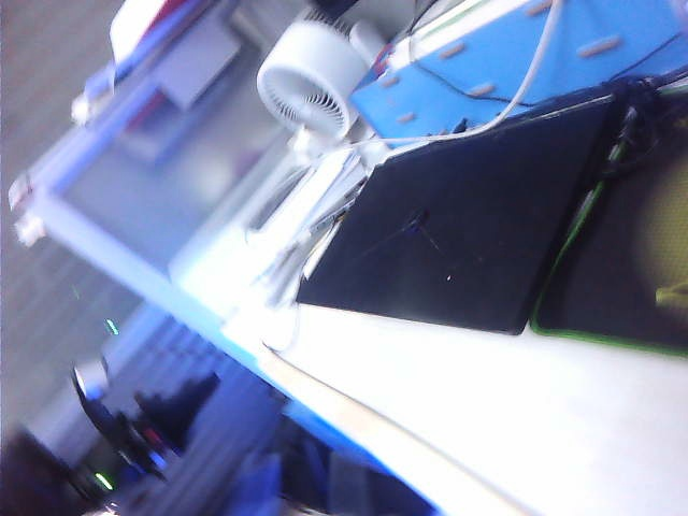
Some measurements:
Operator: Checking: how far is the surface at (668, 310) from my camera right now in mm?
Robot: 298
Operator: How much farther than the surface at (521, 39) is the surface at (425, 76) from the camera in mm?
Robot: 127
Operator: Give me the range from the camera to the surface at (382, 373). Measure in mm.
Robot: 517
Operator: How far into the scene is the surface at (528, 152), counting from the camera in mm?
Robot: 463
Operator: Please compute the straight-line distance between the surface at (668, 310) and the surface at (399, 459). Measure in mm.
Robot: 238
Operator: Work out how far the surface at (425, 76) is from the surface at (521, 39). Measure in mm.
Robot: 150
